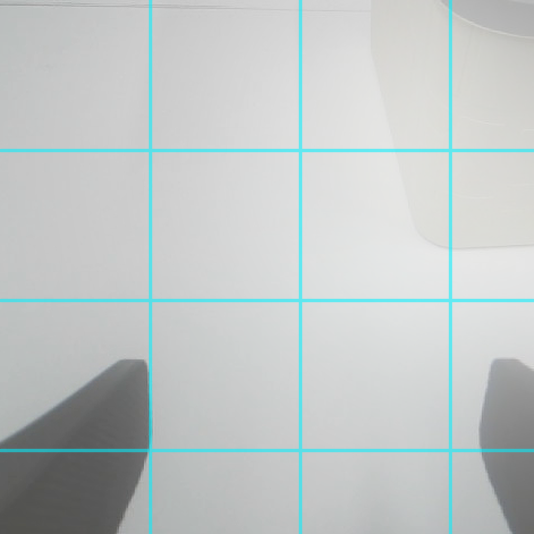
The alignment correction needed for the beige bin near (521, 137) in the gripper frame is 5.3 in to the right and 0.4 in up.
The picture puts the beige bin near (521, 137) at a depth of 14.3 in.
